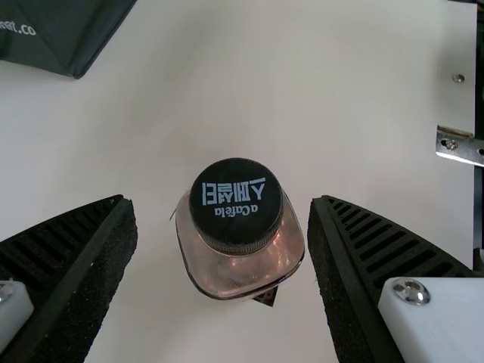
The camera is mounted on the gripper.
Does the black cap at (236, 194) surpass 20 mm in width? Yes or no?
yes

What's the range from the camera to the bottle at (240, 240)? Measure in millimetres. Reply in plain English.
The distance between the lens and the bottle at (240, 240) is 113 mm.

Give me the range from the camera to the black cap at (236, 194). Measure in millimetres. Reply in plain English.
From where the picture was taken, the black cap at (236, 194) is about 121 mm away.

